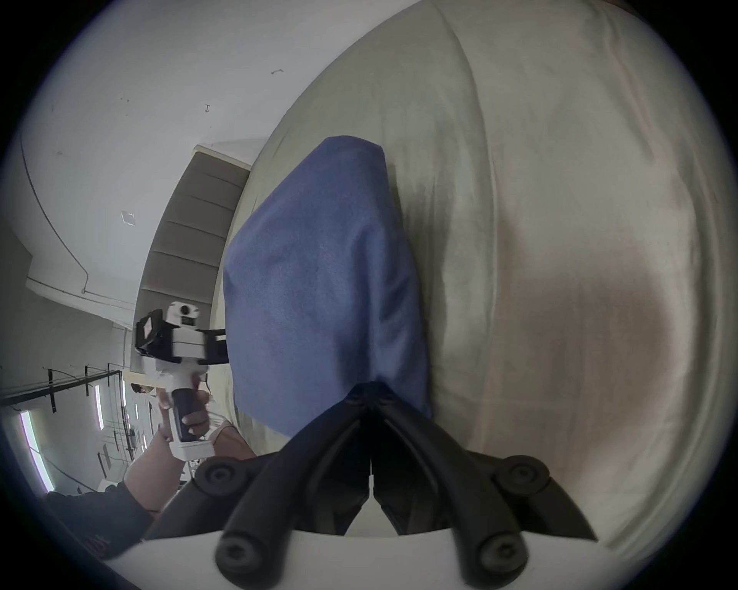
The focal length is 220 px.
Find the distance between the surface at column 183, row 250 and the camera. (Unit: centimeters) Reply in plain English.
Looks like 70.7 centimeters.

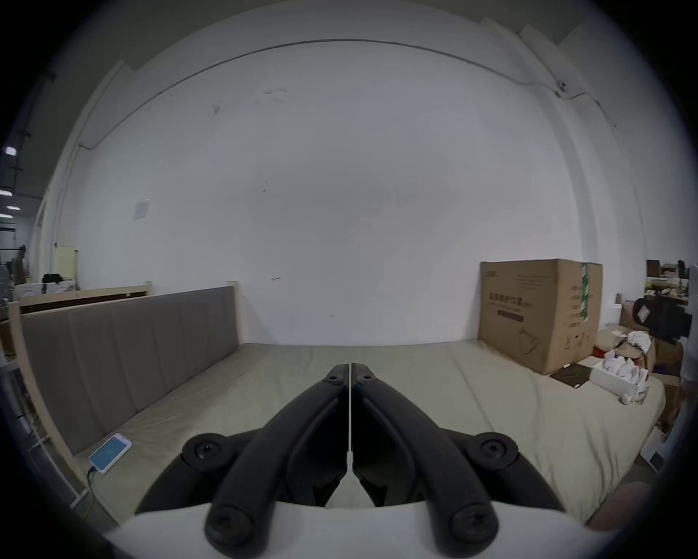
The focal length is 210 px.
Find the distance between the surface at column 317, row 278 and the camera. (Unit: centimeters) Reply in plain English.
Looks like 114.9 centimeters.

